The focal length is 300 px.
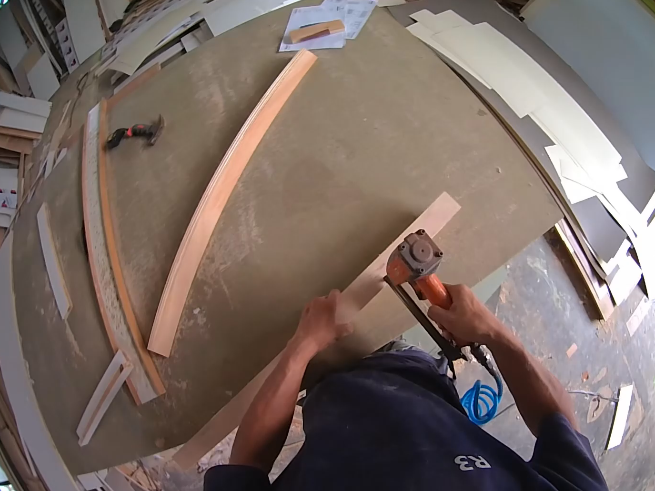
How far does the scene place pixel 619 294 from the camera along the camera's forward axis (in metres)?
1.099

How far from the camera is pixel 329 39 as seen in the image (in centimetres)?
76.7

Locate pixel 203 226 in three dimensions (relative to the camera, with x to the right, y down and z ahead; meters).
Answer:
(-0.299, -0.044, 0.666)

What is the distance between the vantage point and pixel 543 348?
118.5cm

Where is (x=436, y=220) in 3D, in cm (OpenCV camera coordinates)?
(22.8, -5.3, 59.1)

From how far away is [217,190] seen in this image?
67.4 centimetres

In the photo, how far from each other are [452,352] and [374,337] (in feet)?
0.572

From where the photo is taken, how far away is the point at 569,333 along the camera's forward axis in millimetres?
1169

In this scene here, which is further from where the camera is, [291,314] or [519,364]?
[291,314]

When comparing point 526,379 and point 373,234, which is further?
point 373,234

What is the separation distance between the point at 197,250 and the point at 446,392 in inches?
23.81

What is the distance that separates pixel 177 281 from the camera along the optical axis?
2.078 ft

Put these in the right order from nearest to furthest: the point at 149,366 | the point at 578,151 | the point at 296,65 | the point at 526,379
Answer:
the point at 526,379 < the point at 149,366 < the point at 296,65 < the point at 578,151

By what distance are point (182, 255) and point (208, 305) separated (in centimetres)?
13.0

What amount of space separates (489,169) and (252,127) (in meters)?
0.616

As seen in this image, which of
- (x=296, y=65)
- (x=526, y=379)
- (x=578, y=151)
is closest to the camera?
(x=526, y=379)

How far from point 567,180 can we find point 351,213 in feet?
5.067

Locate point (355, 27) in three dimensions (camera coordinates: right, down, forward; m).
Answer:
(0.058, -0.728, 0.788)

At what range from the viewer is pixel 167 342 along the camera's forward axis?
628 mm

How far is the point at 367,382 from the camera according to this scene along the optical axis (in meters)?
0.422

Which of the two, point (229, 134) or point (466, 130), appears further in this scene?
point (229, 134)

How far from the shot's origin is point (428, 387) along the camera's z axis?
0.403m

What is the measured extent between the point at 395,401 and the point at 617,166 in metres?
2.233
